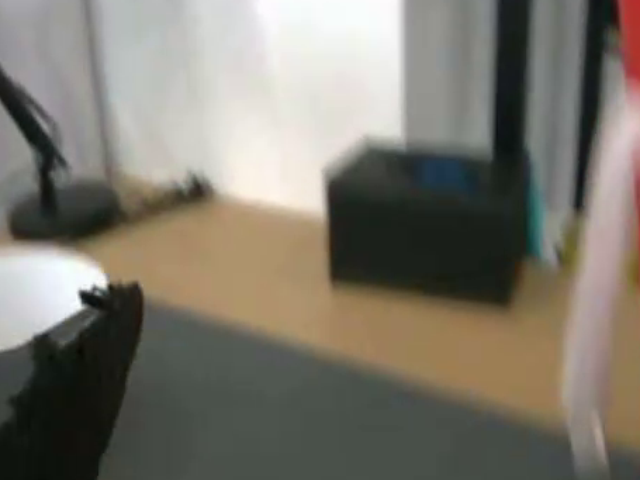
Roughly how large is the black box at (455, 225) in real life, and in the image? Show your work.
True size ≈ 21.0 cm
Endpoints: (328, 208), (528, 235)
Size in pixels = √((528 − 328)² + (235 − 208)²) = 202 px
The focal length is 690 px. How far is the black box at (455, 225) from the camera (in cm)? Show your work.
Distance = focal length × true size ÷ size in pixels = 690 × 21.0 ÷ 202 = 71.7 cm
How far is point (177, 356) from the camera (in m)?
0.65
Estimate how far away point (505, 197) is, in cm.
67.5
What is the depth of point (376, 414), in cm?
56.8
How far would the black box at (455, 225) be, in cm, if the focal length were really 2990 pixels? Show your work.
Distance = focal length × true size ÷ size in pixels = 2990 × 21.0 ÷ 202 = 310.8 cm
